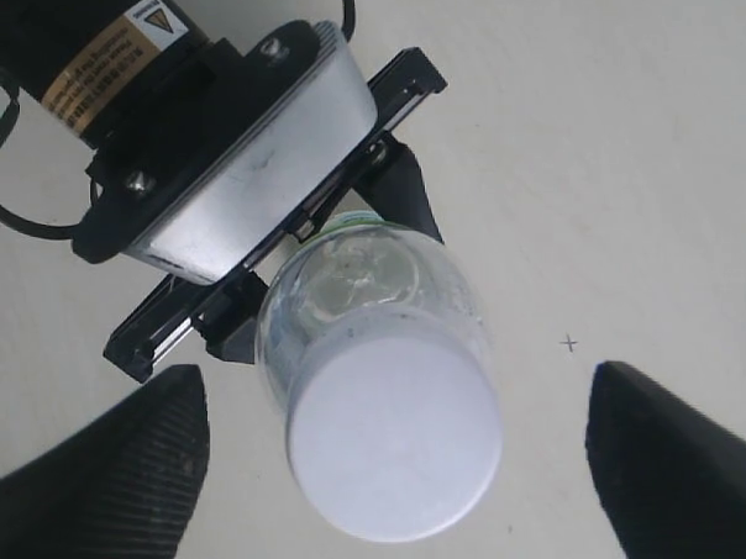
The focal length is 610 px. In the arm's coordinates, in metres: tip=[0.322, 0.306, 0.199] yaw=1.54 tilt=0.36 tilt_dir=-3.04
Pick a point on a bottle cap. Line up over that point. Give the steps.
Bottle cap: at (393, 441)
Where the gripper would land: (401, 411)
Gap right in the picture ≈ -0.002 m
Gap up in the picture ≈ -0.004 m
Picture right, in the arm's axes = (cos(yaw), sin(yaw)) = (cos(1.54), sin(1.54)) = (0.031, 1.000)
Picture up, in the arm's axes = (-sin(yaw), cos(yaw)) = (-1.000, 0.031)
Move = gap right × picture right + gap up × picture up = -0.002 × (0.031, 1.000) + (-0.004) × (-1.000, 0.031) = (0.004, -0.002) m
Target = tip + move = (0.322, 0.306) + (0.004, -0.002) = (0.326, 0.304) m
Length of the move = √(0.004² + (-0.002)²) = 0.004 m
Lined up to begin with (within 0.02 m)? 0.004 < 0.02, so yes
